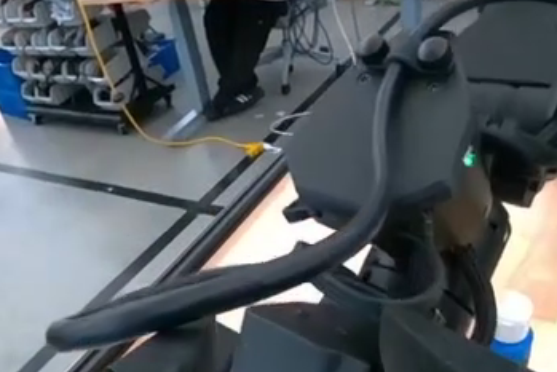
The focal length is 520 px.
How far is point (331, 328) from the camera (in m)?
0.18
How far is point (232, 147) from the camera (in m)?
2.66
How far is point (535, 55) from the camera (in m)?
0.24
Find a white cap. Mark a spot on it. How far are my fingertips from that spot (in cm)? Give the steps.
Where the fingertips would meet: pixel (302, 332), depth ≈ 11.0 cm
White cap: pixel (514, 304), depth ≈ 32.2 cm
Ahead = object depth − fingertip depth = 32.2 − 11.0 = 21.2 cm
Right of the fingertips ≈ 15.2 cm
Down from the fingertips ≈ 1.9 cm
Total distance = √(ahead² + right² + down²) = √(21.2² + 15.2² + 1.9²) = 26.2 cm
